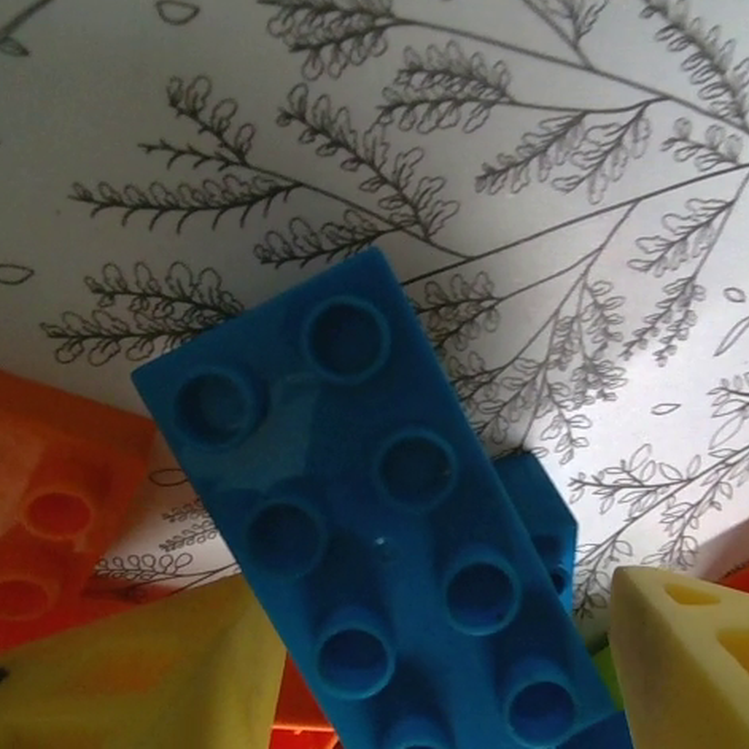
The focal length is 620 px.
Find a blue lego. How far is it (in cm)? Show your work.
Location: (385, 527)
Edge pixels: (273, 622), (504, 488)
Span in the image = sqrt((504 - 273)^2 + (622 - 488)^2) = 267 px
Actual span: about 3.1 cm
Depth = focal length * actual span / span in the image = 620 * 3.1 / 267 = 7.2 cm
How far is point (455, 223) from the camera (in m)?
0.088
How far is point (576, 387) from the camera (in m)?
0.108
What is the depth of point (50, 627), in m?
0.089
